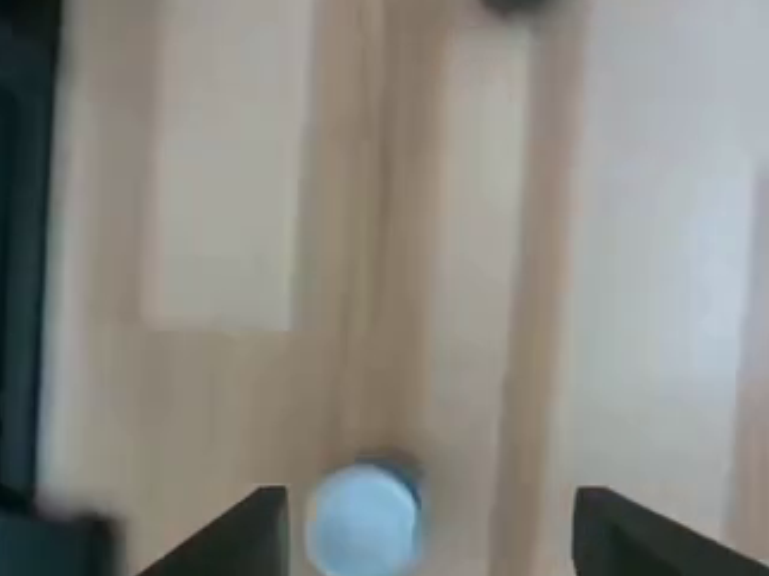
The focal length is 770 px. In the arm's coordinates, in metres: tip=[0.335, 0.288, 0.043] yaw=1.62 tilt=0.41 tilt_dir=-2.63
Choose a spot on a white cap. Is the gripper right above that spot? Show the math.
White cap: pixel (360, 524)
Where the gripper would land: (454, 478)
Offset right in the image ~ -0.012 m
Offset up in the image ~ -0.003 m
Image right, in the arm's axes = (cos(yaw), sin(yaw)) = (cos(1.62), sin(1.62)) = (-0.049, 0.999)
Image up, in the arm's axes = (-sin(yaw), cos(yaw)) = (-0.999, -0.049)
Move = offset right * image right + offset up * image up = -0.012 * (-0.049, 0.999) + (-0.003) * (-0.999, -0.049) = (0.004, -0.012) m
Goal = tip + move = (0.335, 0.288) + (0.004, -0.012) = (0.339, 0.276) m
Distance to move = sqrt(0.004**2 + (-0.012)**2) = 0.013 m
Lined up (within 0.02 m)? 0.013 < 0.02, so yes
